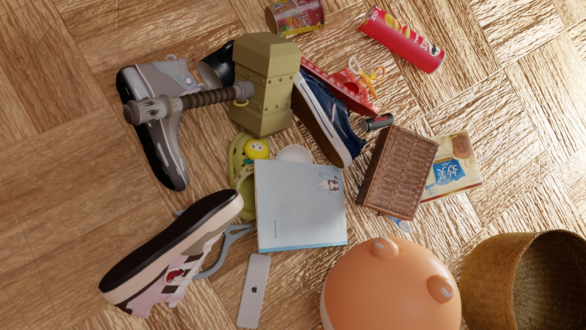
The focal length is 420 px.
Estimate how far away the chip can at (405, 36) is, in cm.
105.3
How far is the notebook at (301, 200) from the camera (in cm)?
87.4
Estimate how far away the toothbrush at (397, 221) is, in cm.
99.0
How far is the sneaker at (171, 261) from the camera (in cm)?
76.0
